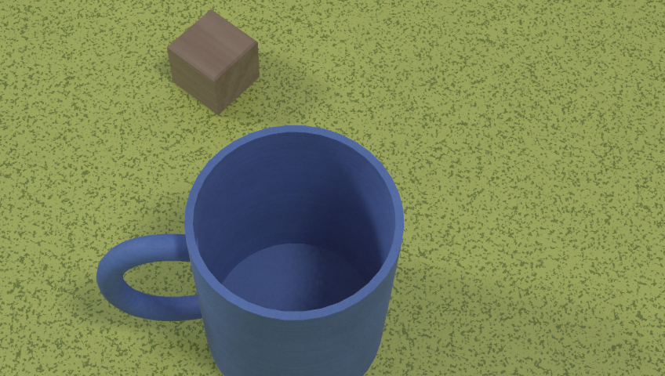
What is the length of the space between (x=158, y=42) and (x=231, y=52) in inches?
2.23

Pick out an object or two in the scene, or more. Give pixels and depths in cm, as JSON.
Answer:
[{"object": "block", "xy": [214, 61], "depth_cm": 46.4}]

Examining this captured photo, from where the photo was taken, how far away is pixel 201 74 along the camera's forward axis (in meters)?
0.464

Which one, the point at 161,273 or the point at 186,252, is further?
the point at 161,273

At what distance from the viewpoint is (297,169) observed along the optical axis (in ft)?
1.287

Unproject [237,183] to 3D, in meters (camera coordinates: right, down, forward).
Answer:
(-0.036, -0.002, 0.386)

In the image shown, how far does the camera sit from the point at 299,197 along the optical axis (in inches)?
16.21

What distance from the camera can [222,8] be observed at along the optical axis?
0.517m

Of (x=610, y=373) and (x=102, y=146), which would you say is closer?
(x=610, y=373)

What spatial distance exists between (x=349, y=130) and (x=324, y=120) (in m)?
0.013

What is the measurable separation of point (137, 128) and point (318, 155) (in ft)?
0.437

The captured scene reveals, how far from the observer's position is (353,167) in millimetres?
377

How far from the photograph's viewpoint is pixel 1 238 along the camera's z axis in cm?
45.0

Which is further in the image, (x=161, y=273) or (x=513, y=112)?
(x=513, y=112)

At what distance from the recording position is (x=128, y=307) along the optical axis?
0.395 metres

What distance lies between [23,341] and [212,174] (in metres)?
0.129

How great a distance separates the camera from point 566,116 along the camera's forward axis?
49.2 centimetres

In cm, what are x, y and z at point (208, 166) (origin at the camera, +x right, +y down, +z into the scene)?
(-4.4, -0.8, 36.0)
